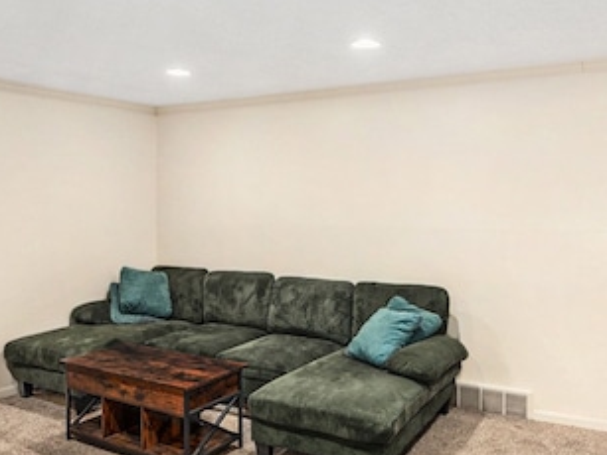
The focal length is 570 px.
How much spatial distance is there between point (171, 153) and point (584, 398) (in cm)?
402

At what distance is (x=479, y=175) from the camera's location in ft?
12.8

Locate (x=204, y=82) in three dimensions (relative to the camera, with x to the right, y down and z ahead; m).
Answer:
(-0.72, -1.08, 4.24)

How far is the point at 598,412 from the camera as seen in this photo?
3553 mm

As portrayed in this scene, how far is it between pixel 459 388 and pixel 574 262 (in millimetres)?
1170

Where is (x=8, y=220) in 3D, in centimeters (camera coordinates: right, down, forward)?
(-218, -6, 443)

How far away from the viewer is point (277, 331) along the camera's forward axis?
4.51 meters

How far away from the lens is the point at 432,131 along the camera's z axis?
405cm

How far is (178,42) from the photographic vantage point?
316cm

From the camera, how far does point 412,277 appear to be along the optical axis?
420cm

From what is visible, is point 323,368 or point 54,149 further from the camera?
point 54,149

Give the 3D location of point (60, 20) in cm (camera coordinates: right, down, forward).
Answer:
(-116, -100, 279)

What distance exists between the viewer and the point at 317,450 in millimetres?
2977

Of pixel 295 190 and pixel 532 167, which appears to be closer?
pixel 532 167

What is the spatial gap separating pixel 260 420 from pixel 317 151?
224 centimetres

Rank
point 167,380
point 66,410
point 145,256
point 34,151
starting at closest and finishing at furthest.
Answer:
point 167,380
point 66,410
point 34,151
point 145,256

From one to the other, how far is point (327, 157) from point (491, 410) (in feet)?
7.24

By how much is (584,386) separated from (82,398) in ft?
11.0

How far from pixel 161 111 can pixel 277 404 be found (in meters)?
3.47

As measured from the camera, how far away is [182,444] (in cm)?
328

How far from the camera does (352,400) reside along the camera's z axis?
2.93 meters

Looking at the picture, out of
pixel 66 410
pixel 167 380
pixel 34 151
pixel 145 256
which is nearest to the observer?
pixel 167 380
